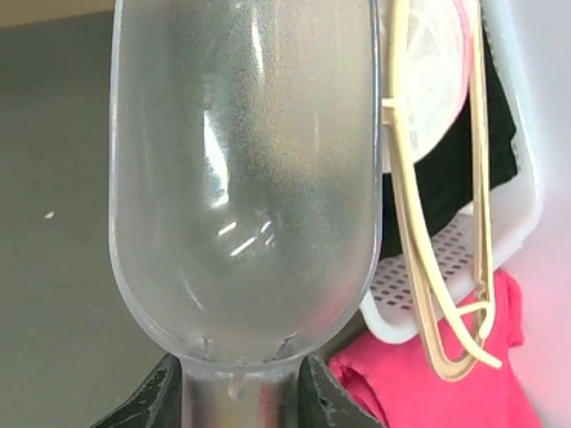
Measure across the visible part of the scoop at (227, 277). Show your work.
Real span ≈ 5.3 cm
Edges: (117, 277), (369, 277)
Span in the image = 369 - 117 = 252 px
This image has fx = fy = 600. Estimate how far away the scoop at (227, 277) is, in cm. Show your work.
Distance = focal length · real span / span in the image = 600 · 5.3 / 252 = 12.6 cm
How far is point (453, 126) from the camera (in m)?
0.492
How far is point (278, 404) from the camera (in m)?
0.123
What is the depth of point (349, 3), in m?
0.128
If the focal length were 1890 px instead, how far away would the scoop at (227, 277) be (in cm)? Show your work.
Distance = focal length · real span / span in the image = 1890 · 5.3 / 252 = 39.8 cm
